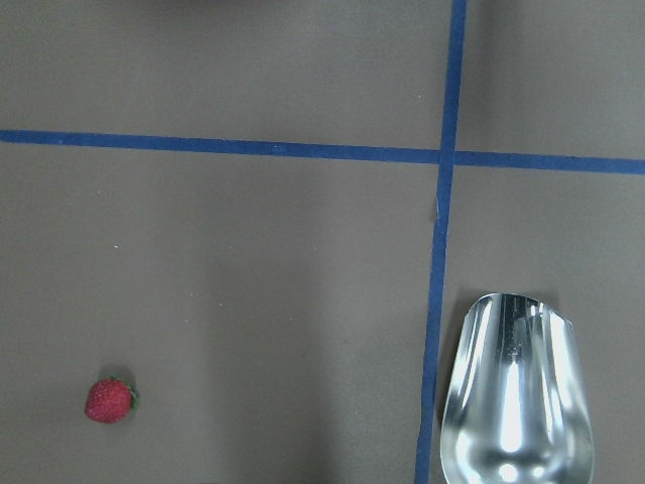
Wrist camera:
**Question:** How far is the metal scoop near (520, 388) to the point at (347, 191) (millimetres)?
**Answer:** 181 millimeters.

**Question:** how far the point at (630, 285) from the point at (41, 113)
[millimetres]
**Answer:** 447 millimeters.

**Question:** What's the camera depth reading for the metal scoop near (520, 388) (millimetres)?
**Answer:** 318 millimeters.

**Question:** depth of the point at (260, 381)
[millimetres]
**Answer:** 350 millimeters.

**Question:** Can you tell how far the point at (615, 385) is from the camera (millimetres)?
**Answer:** 331 millimeters.

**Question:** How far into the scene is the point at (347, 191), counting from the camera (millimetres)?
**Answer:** 337 millimeters.

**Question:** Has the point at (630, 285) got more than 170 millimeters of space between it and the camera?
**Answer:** Yes.

